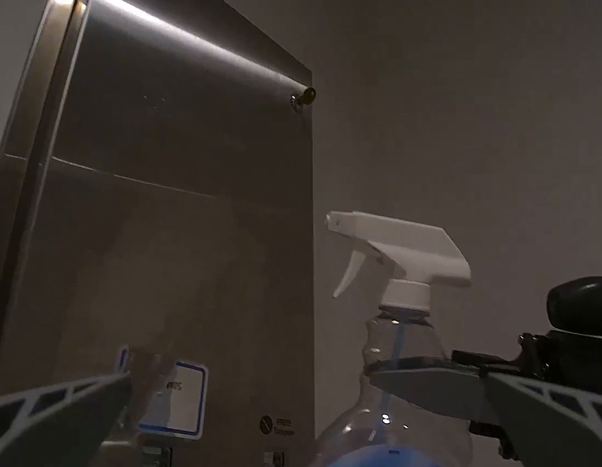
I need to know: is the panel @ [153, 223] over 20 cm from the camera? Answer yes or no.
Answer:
yes
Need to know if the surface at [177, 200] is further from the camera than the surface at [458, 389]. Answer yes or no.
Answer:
yes
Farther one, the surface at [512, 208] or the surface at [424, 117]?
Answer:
The surface at [424, 117] is further.
